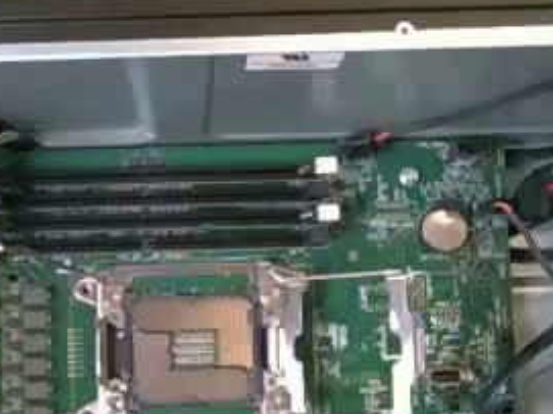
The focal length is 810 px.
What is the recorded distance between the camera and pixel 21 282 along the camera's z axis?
34.6 cm

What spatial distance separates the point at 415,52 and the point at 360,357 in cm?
16.3

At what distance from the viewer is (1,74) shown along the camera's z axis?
234 mm

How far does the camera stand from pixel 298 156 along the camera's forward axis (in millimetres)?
366

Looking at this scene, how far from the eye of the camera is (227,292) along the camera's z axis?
354 mm

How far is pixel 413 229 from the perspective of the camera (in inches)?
14.49

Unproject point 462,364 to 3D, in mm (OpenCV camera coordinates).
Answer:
(82, 70, 361)

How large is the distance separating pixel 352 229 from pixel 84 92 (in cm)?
14.1

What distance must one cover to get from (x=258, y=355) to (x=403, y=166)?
0.352 feet

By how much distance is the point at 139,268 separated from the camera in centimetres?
35.3

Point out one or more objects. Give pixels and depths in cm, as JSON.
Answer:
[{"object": "CPU socket", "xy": [188, 351], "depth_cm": 34.9}]

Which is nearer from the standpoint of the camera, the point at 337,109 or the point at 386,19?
the point at 386,19

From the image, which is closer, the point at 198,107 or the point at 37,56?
the point at 37,56

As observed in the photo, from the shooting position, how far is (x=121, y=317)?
1.141ft

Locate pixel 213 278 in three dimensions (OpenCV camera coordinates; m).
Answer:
(-0.028, 0.032, 0.356)

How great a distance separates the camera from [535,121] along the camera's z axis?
336 mm

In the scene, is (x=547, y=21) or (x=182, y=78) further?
(x=182, y=78)

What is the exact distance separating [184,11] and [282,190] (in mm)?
156
